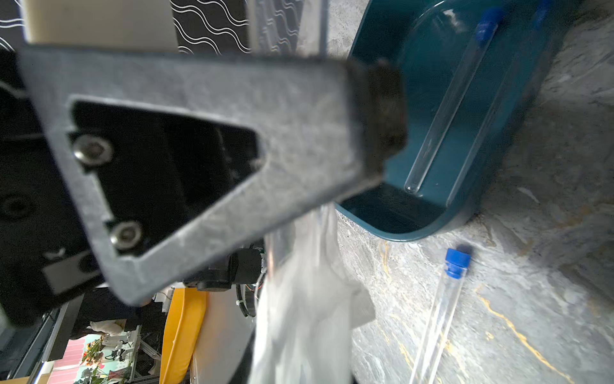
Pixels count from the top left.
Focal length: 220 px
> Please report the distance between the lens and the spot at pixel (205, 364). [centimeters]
60.2 cm
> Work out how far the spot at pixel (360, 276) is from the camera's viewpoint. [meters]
0.255 m
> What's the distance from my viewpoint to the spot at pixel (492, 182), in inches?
6.7 in
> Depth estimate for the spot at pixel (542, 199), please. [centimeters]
14.8 cm
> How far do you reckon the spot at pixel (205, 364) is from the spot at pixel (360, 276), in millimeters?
604 mm
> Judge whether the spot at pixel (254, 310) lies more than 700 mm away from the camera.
no
